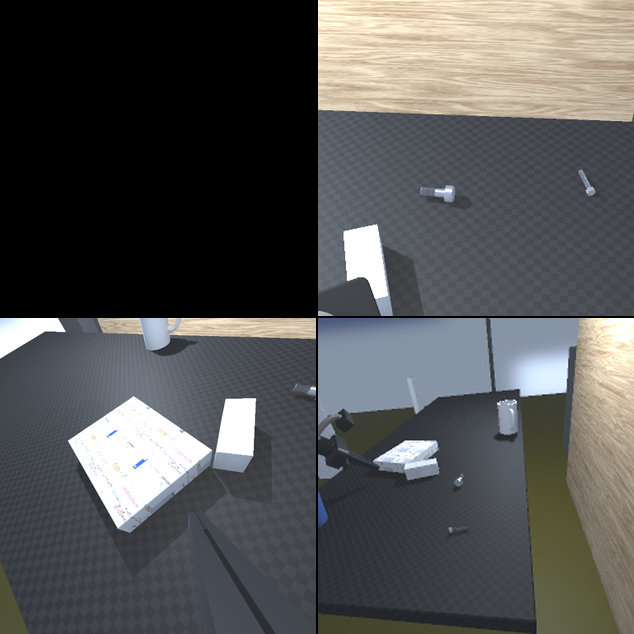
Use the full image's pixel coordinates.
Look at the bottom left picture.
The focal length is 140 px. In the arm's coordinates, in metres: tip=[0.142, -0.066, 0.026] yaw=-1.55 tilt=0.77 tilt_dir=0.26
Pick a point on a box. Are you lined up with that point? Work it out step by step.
Box: pixel (137, 460)
Going straight down, the gripper lands at: (194, 524)
Error right in the image ≈ -0.058 m
Error up in the image ≈ 0.070 m
Image right, in the arm's axes = (cos(yaw), sin(yaw)) = (cos(-1.55), sin(-1.55)) = (0.021, -1.000)
Image up, in the arm's axes = (-sin(yaw), cos(yaw)) = (1.000, 0.021)
Move = error right · image right + error up · image up = -0.058 · (0.021, -1.000) + 0.070 · (1.000, 0.021) = (0.069, 0.059) m
Target = tip + move = (0.142, -0.066) + (0.069, 0.059) = (0.211, -0.007) m
Length of the move = √(0.069² + 0.059²) = 0.091 m
Lined up (within 0.02 m)? 0.091 ≥ 0.02, so no
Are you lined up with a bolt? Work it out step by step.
Bolt: pixel (306, 389)
Going straight down, the gripper lands at: (194, 524)
Error right in the image ≈ 0.170 m
Error up in the image ≈ 0.168 m
Image right, in the arm's axes = (cos(yaw), sin(yaw)) = (cos(-1.55), sin(-1.55)) = (0.021, -1.000)
Image up, in the arm's axes = (-sin(yaw), cos(yaw)) = (1.000, 0.021)
Move = error right · image right + error up · image up = 0.170 · (0.021, -1.000) + 0.168 · (1.000, 0.021) = (0.172, -0.166) m
Target = tip + move = (0.142, -0.066) + (0.172, -0.166) = (0.314, -0.232) m
Length of the move = √(0.172² + (-0.166)²) = 0.239 m
Lined up (within 0.02 m)? 0.239 ≥ 0.02, so no
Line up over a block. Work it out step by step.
Block: pixel (236, 435)
Going straight down, the gripper lands at: (194, 524)
Error right in the image ≈ 0.055 m
Error up in the image ≈ 0.086 m
Image right, in the arm's axes = (cos(yaw), sin(yaw)) = (cos(-1.55), sin(-1.55)) = (0.021, -1.000)
Image up, in the arm's axes = (-sin(yaw), cos(yaw)) = (1.000, 0.021)
Move = error right · image right + error up · image up = 0.055 · (0.021, -1.000) + 0.086 · (1.000, 0.021) = (0.087, -0.053) m
Target = tip + move = (0.142, -0.066) + (0.087, -0.053) = (0.229, -0.119) m
Length of the move = √(0.087² + (-0.053)²) = 0.102 m
Already lined up (within 0.02 m)? 0.102 ≥ 0.02, so no
